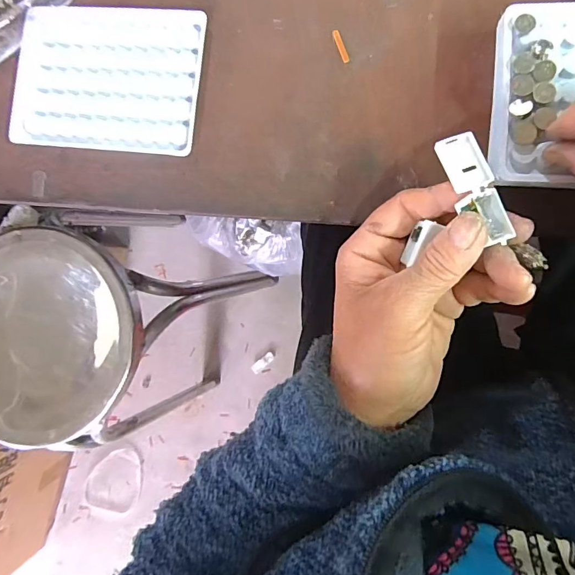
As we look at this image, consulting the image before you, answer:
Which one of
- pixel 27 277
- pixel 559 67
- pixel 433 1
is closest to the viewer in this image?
pixel 559 67

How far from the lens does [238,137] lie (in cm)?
27.0

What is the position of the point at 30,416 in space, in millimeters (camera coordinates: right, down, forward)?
(-361, 176, 693)

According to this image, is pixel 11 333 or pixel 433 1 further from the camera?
pixel 11 333

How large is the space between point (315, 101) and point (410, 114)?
60 mm

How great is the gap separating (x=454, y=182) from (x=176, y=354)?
96.4cm

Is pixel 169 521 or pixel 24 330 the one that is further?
pixel 24 330

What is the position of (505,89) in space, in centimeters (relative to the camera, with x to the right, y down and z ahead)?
(11.5, -10.4, 20.6)

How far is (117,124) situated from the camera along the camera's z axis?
290 millimetres

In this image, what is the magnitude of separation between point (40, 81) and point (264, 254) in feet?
1.58

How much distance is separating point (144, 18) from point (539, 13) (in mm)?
243

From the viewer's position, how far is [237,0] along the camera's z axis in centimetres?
26.7

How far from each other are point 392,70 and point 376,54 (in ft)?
0.05

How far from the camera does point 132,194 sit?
0.969 feet

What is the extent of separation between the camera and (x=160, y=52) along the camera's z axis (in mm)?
280

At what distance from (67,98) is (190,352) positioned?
32.69 inches

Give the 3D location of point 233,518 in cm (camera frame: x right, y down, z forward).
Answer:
(-2.8, 12.9, 27.2)

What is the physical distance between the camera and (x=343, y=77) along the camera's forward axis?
25.5cm

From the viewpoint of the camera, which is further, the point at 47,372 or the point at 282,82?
the point at 47,372

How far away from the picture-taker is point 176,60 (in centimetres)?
27.7

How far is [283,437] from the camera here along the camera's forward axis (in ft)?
0.79

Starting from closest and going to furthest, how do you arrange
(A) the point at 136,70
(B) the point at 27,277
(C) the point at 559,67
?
(C) the point at 559,67
(A) the point at 136,70
(B) the point at 27,277

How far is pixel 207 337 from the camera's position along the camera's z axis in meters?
1.06
